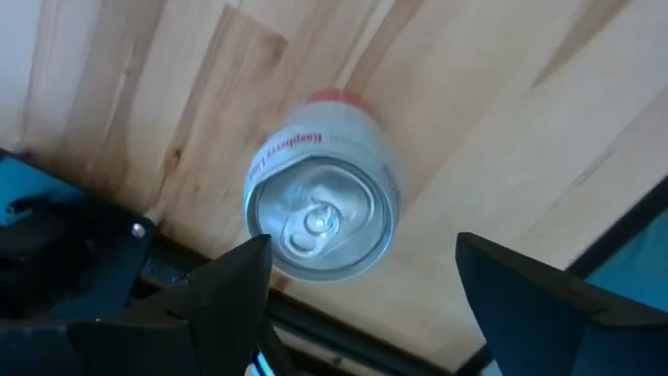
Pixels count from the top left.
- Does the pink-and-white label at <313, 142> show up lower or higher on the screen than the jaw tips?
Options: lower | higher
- higher
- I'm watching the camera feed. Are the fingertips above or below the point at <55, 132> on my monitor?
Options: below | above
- below
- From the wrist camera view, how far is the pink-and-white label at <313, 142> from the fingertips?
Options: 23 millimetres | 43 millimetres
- 43 millimetres
